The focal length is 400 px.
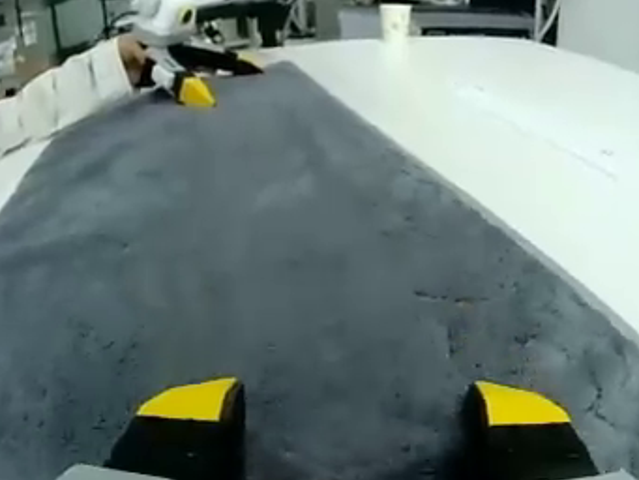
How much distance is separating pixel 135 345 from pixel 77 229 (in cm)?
12.1

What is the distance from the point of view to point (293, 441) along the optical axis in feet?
0.368

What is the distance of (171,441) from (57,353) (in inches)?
3.92

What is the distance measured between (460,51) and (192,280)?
72.3 cm

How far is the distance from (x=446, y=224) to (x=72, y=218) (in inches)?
9.43

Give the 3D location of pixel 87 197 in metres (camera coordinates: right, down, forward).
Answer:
(-0.172, -0.028, 0.257)

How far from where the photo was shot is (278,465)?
0.105m

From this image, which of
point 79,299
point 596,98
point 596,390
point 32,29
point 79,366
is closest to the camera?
point 596,390

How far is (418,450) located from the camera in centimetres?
10.5

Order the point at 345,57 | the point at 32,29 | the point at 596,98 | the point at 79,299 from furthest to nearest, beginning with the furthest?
the point at 32,29, the point at 345,57, the point at 596,98, the point at 79,299

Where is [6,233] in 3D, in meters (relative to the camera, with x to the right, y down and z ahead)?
(-0.230, 0.001, 0.225)

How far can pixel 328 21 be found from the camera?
14.925 feet

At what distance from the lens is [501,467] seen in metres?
0.065

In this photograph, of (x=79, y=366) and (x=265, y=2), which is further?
(x=265, y=2)

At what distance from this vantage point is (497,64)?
22.83 inches

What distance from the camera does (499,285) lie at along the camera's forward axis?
16.1cm

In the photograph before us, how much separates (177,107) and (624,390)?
0.479 m

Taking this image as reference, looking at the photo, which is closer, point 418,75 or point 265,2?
point 418,75

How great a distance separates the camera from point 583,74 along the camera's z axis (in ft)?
1.829

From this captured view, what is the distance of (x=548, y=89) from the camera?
45.3cm

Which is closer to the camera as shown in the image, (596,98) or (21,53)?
(596,98)

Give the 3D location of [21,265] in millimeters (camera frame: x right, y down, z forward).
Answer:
(-182, 20, 192)

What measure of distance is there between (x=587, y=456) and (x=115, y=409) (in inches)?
5.63
